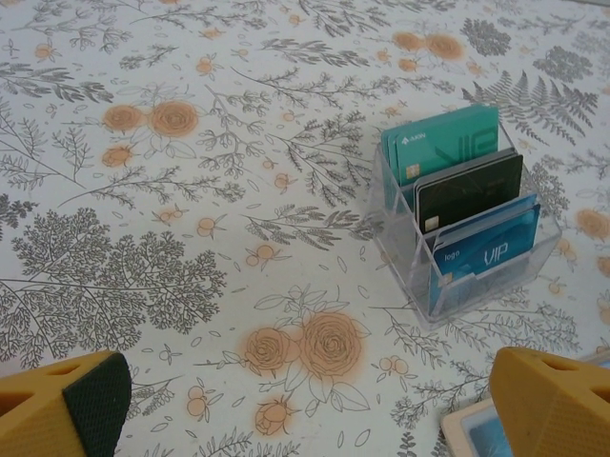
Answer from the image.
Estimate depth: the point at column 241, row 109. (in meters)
Approximately 0.327 meters

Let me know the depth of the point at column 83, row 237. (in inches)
Approximately 10.2 inches

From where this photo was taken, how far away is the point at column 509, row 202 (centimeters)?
Approximately 24.9 centimeters

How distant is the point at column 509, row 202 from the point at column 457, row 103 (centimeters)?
Approximately 15.6 centimeters

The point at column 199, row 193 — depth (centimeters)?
Approximately 28.5 centimeters

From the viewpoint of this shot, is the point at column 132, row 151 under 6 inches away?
No

